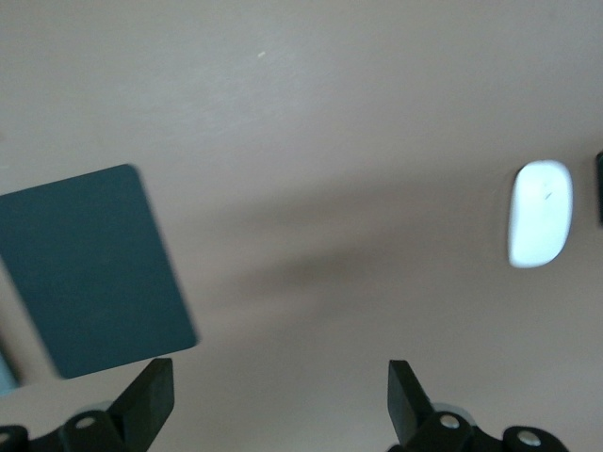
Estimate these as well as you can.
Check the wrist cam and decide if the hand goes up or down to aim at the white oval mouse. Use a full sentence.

In the wrist camera frame, the gripper points at the white oval mouse by going up.

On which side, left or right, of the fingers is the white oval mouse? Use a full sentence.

With the gripper as reference, the white oval mouse sits to the right.

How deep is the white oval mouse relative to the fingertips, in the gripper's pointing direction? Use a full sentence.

Along where the gripper points, the separation between its tips and the white oval mouse is 216 mm.

